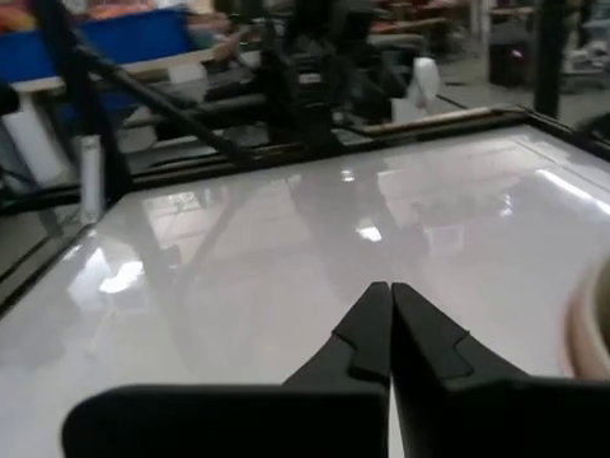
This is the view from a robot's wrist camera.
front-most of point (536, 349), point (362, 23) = point (536, 349)
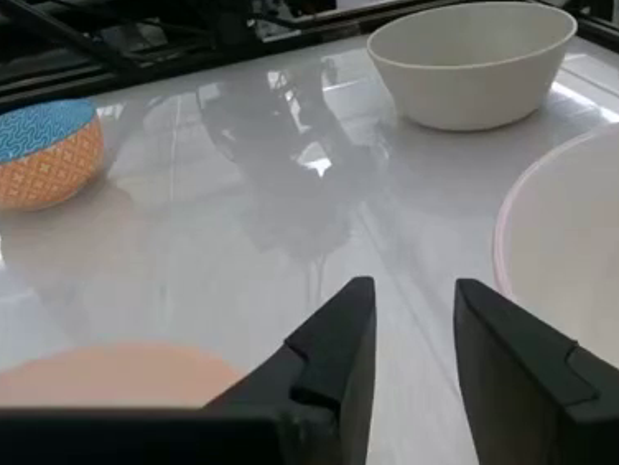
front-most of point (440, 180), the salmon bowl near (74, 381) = salmon bowl near (74, 381)
